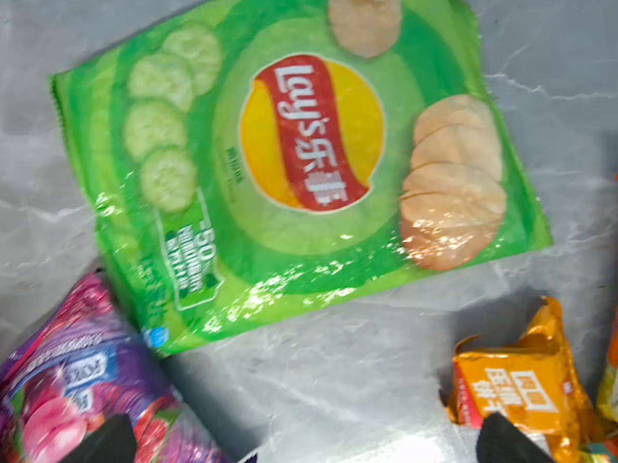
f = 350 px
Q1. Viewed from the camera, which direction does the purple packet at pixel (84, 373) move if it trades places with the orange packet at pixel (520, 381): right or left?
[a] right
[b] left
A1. a

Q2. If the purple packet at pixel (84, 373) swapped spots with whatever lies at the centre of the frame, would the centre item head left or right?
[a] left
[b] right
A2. a

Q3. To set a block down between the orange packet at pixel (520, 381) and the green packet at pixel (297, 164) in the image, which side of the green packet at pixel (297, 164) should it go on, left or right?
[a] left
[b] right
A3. b

